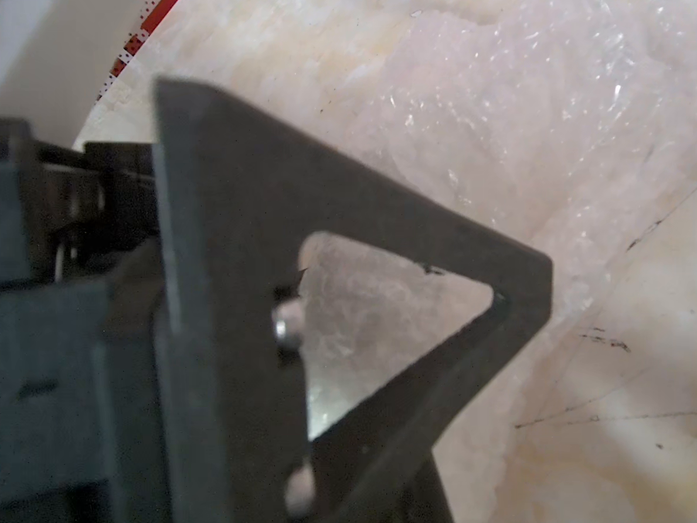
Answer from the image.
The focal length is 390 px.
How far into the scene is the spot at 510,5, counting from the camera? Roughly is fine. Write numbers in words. two hundred six millimetres
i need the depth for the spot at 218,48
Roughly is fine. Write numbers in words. three hundred seventy-three millimetres
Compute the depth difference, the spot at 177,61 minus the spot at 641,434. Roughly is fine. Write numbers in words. two hundred eighty-nine millimetres
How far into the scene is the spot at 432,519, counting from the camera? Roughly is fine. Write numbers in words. seventy-two millimetres
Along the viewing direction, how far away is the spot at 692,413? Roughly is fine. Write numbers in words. one hundred fourteen millimetres
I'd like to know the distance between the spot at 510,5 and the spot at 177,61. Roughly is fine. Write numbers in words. three hundred thirty-one millimetres
